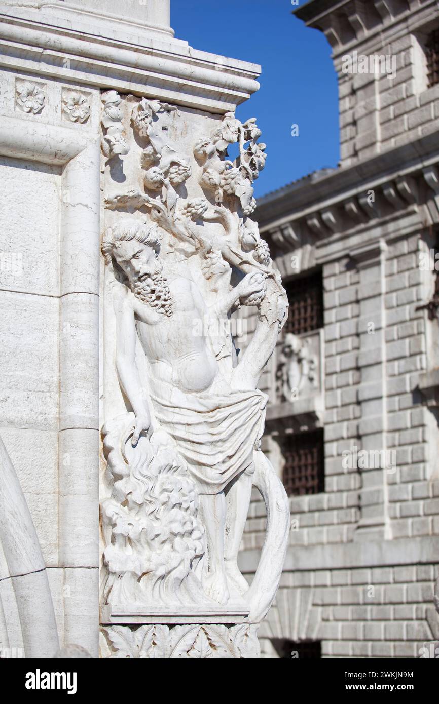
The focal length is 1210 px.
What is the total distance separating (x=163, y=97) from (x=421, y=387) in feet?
61.3

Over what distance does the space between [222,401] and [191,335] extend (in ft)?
1.56

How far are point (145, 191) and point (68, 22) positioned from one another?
3.93 ft

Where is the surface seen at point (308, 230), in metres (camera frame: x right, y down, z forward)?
(2.23, -3.05, 30.45)

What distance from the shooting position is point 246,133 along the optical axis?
850 centimetres

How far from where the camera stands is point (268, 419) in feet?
98.9

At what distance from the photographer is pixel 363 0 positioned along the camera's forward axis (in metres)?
29.4

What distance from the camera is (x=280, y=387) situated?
3062cm

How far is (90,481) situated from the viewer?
24.3 feet

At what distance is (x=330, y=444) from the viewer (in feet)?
94.3

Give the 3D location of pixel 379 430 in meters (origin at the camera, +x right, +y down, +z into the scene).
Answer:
(3.60, 1.78, 27.31)

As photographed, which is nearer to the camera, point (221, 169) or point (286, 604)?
point (221, 169)

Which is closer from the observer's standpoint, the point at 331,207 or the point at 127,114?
the point at 127,114

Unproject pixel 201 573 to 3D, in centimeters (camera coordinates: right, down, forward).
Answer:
(-11, 141, 771)

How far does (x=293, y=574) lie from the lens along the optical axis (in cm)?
2902

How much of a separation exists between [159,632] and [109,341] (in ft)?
6.09

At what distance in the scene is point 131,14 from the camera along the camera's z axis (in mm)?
8352

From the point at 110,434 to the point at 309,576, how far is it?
2172 centimetres

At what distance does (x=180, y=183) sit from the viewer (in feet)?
26.9

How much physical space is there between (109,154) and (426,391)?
19.0 meters

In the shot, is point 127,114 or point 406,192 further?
point 406,192
